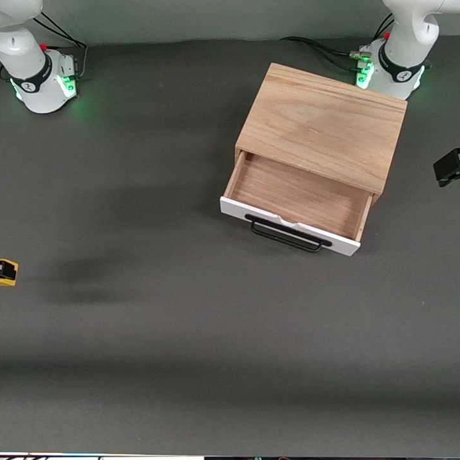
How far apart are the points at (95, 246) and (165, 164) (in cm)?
30.4
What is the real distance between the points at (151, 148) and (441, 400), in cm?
96.9
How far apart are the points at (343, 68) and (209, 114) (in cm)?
43.7
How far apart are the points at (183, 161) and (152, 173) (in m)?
0.093
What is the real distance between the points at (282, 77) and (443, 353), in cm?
76.0
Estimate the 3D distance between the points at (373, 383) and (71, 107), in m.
1.125
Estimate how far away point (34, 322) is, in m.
1.039
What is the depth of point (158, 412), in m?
0.964
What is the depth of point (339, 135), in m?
0.955
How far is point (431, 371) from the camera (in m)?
0.966
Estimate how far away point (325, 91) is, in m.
0.999
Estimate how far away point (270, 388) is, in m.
0.972
